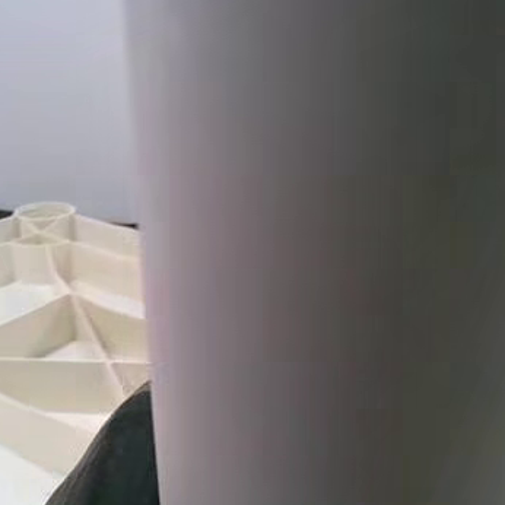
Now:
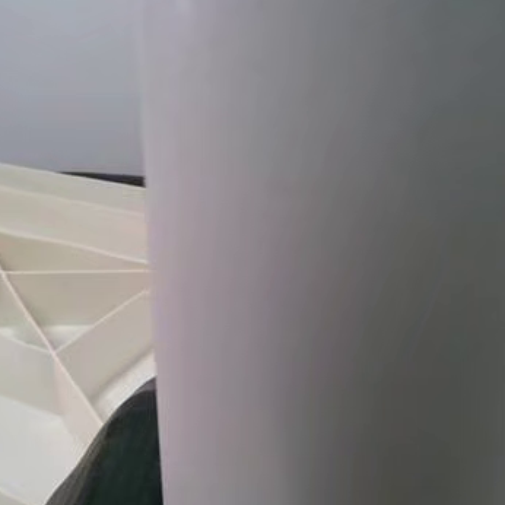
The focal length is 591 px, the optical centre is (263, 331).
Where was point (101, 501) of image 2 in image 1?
on the gripper
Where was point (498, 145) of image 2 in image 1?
out of view
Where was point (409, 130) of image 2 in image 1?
out of view
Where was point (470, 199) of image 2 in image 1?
out of view
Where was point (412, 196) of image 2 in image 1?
out of view
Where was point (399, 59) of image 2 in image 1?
out of view
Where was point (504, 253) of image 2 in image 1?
out of view
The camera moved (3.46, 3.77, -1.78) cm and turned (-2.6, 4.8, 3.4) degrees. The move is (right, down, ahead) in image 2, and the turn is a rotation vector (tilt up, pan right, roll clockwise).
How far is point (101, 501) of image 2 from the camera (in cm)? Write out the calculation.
Match in image 1: it moves with the camera, so can't triangulate
Estimated depth ≈ 6.0 cm
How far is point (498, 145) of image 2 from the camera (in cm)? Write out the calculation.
Match in image 1: out of view, so can't triangulate
Estimated depth ≈ 4.0 cm
